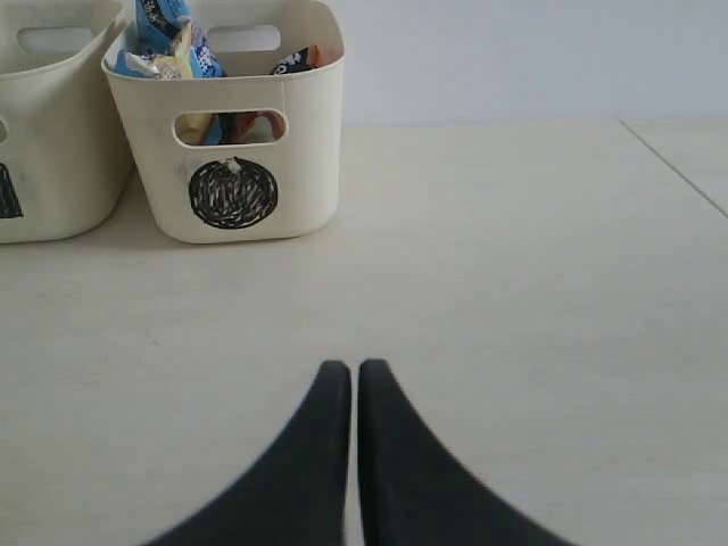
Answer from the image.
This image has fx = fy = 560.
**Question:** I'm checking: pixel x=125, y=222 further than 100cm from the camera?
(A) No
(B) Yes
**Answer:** (A) No

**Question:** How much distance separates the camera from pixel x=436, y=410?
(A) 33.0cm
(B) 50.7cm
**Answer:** (A) 33.0cm

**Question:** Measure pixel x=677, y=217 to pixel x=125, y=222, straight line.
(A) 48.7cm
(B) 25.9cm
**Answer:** (A) 48.7cm

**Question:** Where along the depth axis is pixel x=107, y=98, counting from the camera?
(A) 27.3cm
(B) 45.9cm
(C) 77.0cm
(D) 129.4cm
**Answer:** (B) 45.9cm

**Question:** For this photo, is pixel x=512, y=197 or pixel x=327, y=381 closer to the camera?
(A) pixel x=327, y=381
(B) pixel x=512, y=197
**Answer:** (A) pixel x=327, y=381

